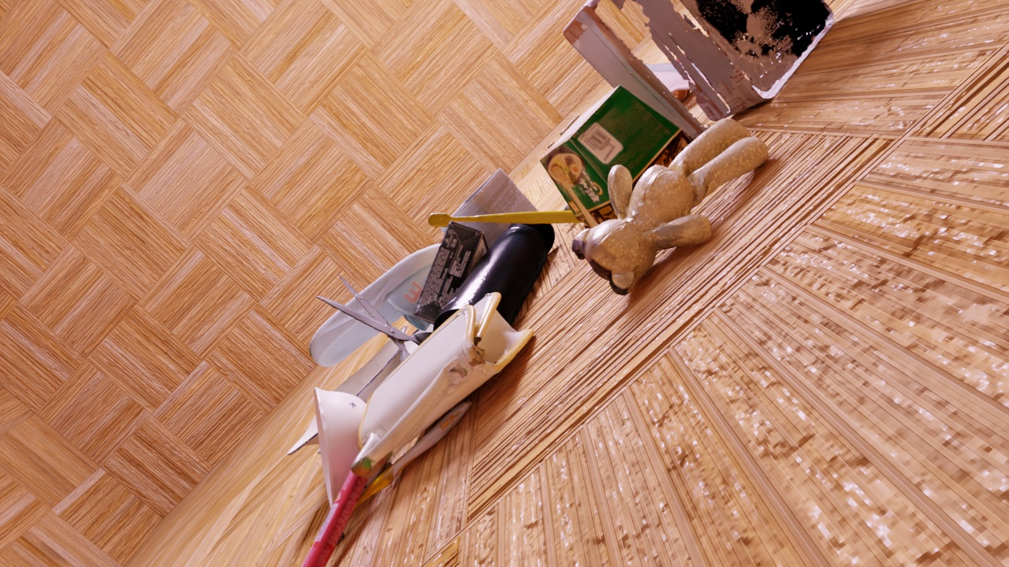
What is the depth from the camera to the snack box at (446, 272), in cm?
84.7
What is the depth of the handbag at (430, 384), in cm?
62.0
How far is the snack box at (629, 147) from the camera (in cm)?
69.5
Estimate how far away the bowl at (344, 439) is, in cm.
70.2
